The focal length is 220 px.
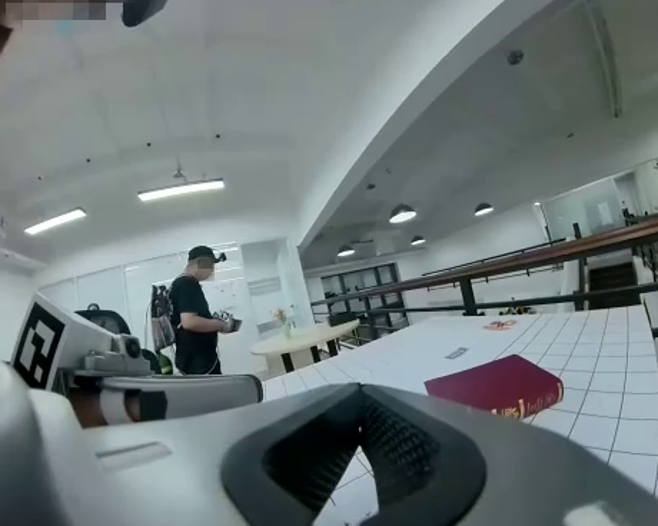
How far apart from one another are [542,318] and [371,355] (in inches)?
26.04

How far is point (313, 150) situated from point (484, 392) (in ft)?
10.26

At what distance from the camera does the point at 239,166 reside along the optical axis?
3.63 metres

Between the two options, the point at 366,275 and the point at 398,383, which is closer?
the point at 398,383

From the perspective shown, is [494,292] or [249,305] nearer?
[249,305]

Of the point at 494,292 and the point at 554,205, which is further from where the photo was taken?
the point at 494,292

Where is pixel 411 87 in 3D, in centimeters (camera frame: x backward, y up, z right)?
(-108.8, 110.8, 46.9)

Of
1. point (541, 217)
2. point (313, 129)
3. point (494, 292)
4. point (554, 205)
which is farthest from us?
point (494, 292)

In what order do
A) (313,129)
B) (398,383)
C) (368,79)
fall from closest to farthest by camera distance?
(398,383) < (368,79) < (313,129)

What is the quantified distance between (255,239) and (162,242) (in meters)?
1.65

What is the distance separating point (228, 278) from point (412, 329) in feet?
11.42

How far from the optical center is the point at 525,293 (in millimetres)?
4031

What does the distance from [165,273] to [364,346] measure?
3835mm

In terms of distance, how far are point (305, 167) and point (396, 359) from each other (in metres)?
3.19

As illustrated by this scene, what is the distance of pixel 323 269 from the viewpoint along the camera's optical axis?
19.642 feet

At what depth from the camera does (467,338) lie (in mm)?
634

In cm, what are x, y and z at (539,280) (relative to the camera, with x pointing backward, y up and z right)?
(-369.6, -34.5, 499.7)

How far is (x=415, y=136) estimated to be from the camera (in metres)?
3.05

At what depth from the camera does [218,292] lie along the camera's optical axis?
3.59 m

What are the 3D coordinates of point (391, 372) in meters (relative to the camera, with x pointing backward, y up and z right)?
(-0.575, -0.327, 0.180)

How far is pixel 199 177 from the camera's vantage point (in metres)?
3.57

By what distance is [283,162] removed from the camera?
3.81m

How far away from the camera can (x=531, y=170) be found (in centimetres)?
337.4
